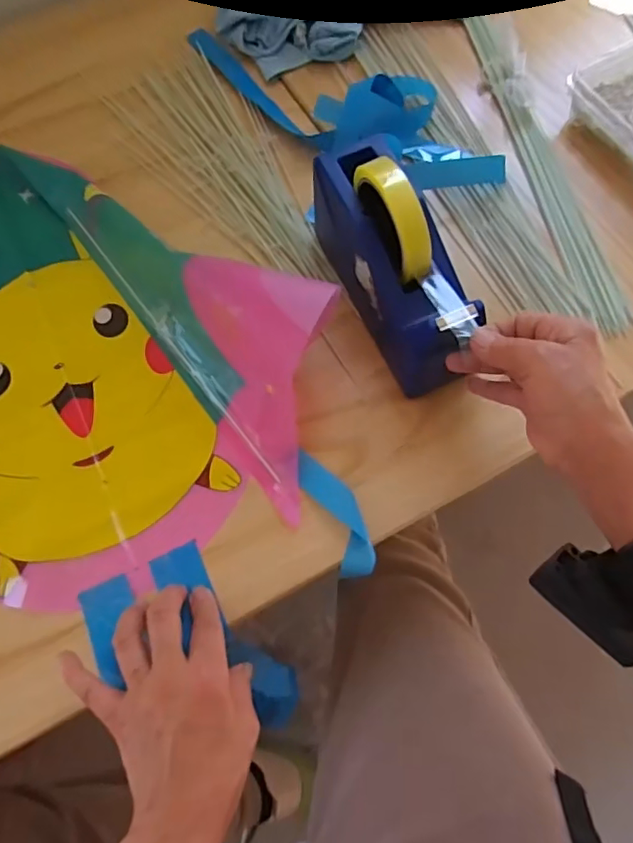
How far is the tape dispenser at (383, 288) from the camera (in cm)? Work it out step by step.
Edge pixels: (336, 153), (451, 382)
True span ≈ 21.1 cm
Span in pixels = sqrt((451 - 336)^2 + (382 - 153)^2) = 256 px
Focal length ≈ 570 px
Depth = focal length * true span / span in pixels = 570 * 21.1 / 256 = 47.0 cm
